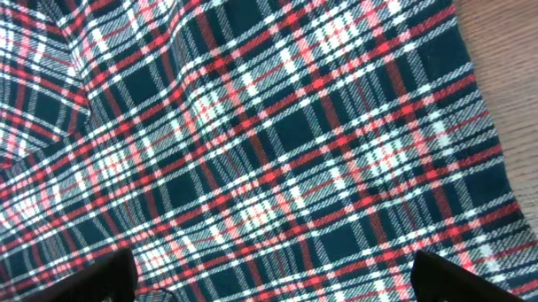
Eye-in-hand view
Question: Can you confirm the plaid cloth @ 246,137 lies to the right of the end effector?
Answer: No.

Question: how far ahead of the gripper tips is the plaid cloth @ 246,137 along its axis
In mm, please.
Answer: Close to 97 mm.

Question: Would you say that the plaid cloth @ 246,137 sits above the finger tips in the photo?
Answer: Yes.

